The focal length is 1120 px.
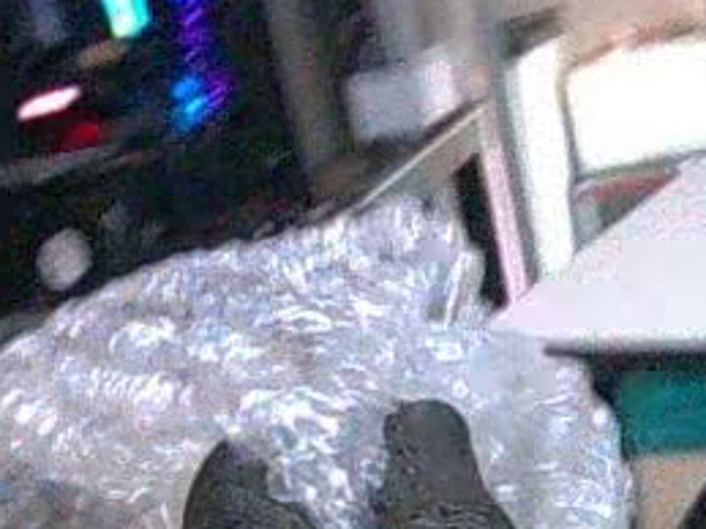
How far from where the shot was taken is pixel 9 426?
0.122 meters

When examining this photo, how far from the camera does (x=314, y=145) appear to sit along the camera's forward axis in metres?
1.169

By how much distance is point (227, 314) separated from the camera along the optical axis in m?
0.119

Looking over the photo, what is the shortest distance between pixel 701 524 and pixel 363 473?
0.742 metres

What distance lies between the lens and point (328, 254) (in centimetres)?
12.9

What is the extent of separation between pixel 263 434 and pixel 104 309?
0.052 metres

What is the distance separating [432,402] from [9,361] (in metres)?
0.063

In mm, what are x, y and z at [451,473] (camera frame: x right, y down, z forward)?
(7, 15, 81)

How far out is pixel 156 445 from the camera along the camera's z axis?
0.345 feet

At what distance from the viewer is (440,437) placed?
8.8 cm

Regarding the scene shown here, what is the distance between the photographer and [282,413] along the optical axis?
93mm

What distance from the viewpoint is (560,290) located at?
733mm

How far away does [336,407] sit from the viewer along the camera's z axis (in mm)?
95

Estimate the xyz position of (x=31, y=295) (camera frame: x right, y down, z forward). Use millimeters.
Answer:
(-292, 27, 986)

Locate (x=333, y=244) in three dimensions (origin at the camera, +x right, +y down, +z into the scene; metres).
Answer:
(-0.002, -0.002, 0.132)
